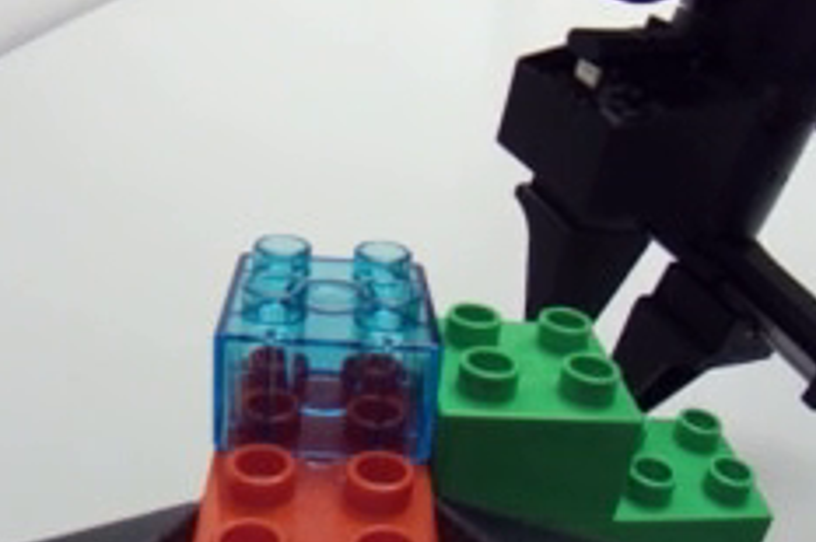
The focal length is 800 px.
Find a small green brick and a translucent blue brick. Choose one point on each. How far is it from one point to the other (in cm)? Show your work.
Small green brick: pixel (537, 438), depth ≈ 11.0 cm
Translucent blue brick: pixel (327, 333), depth ≈ 11.0 cm
Difference across the image ≈ 3.4 cm
Depth difference = 11.0 - 11.0 = 0.0 cm
Total distance = sqrt(difference across the image^2 + depth difference^2) = sqrt(3.4^2 + 0.0^2) = 3.4 cm
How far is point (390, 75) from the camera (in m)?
0.548
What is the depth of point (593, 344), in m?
0.125
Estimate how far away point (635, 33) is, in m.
0.204
